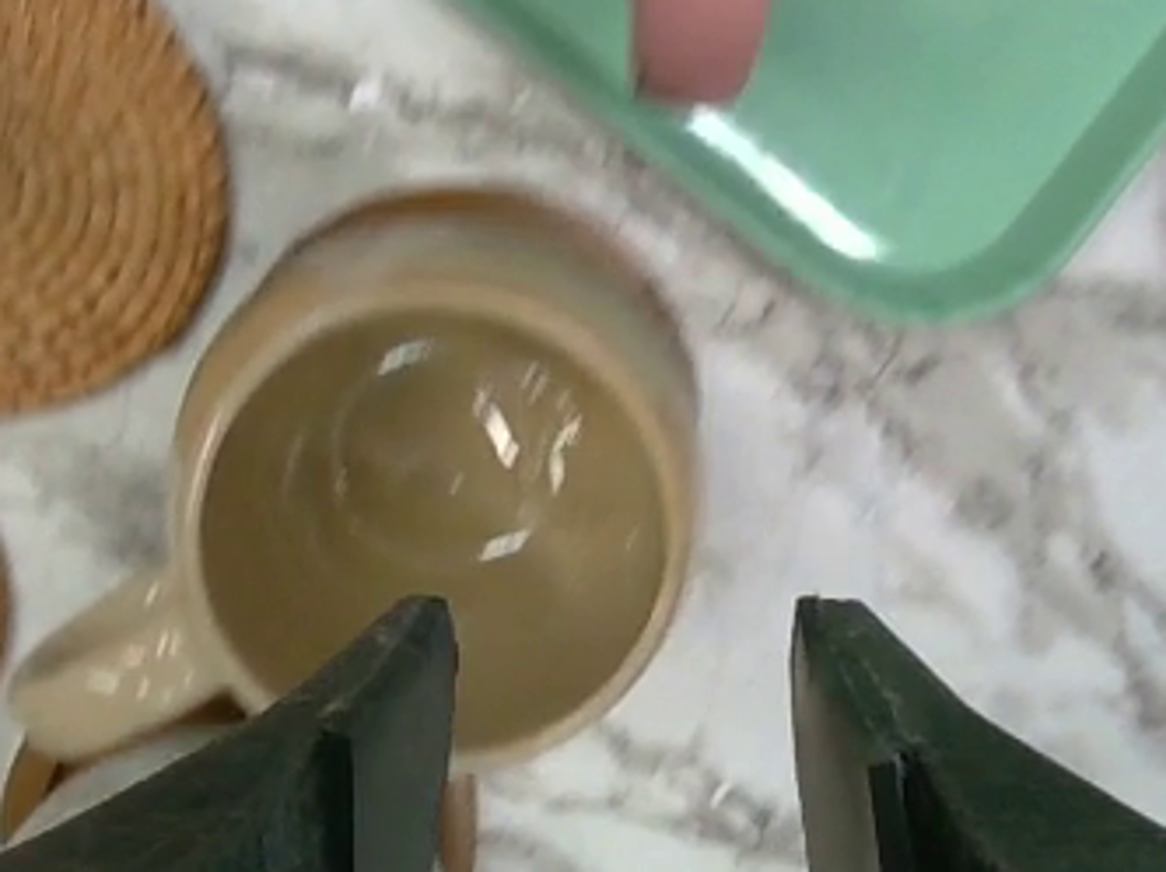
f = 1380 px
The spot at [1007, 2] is 0.0 cm above the table.
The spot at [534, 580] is 2.9 cm above the table.
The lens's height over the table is 32.6 cm.
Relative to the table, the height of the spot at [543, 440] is 1.9 cm.
